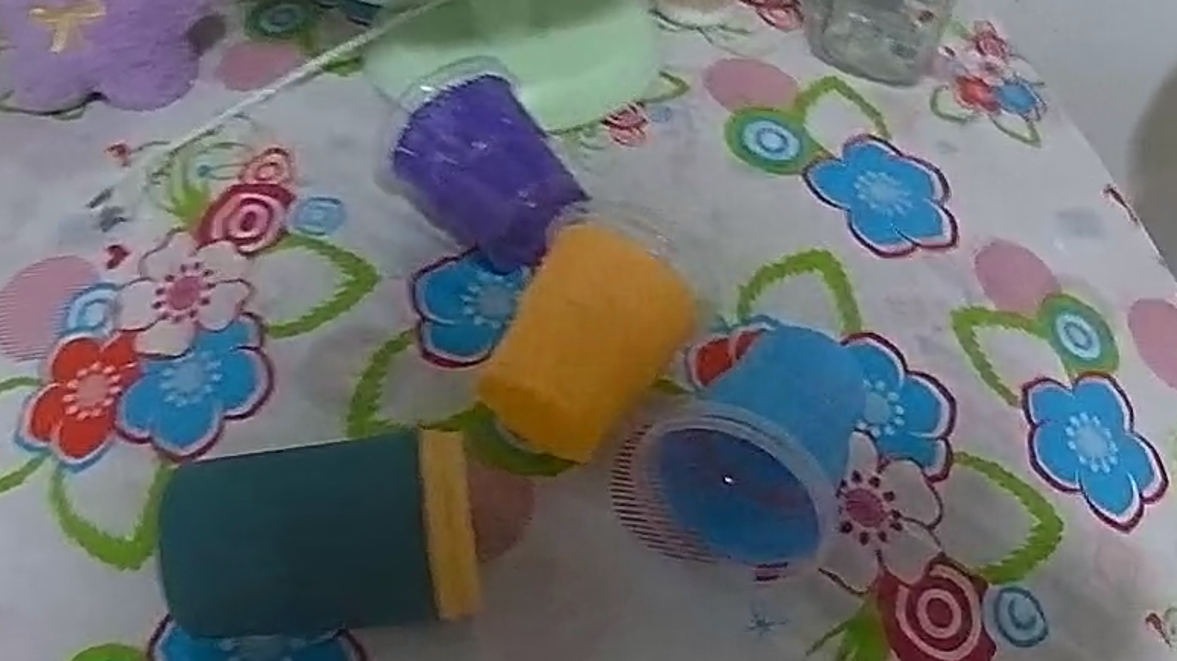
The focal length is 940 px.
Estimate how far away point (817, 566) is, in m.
0.35
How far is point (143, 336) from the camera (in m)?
0.42
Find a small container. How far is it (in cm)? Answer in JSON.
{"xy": [478, 166], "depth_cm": 39.9}
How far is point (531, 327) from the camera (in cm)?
35.0
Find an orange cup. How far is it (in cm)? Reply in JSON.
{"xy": [604, 310], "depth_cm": 34.7}
